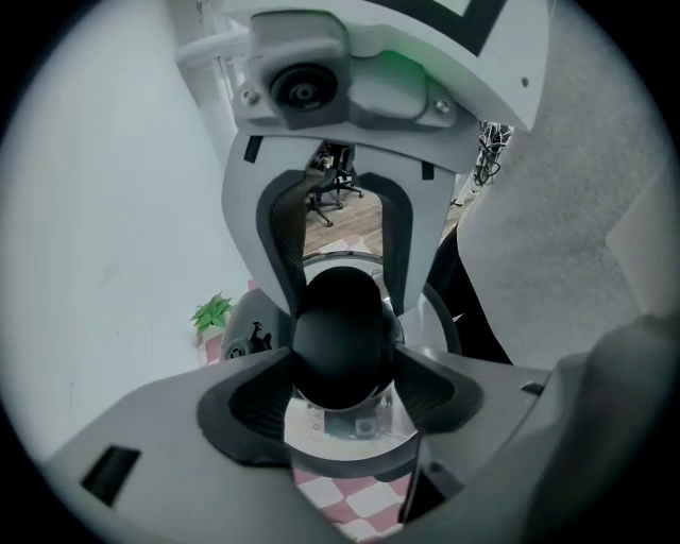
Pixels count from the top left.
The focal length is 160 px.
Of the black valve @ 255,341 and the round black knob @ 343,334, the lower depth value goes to the round black knob.
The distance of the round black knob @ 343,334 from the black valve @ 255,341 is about 0.08 m.
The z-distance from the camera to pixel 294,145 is 0.06 m.
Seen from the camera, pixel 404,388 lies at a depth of 0.07 m.
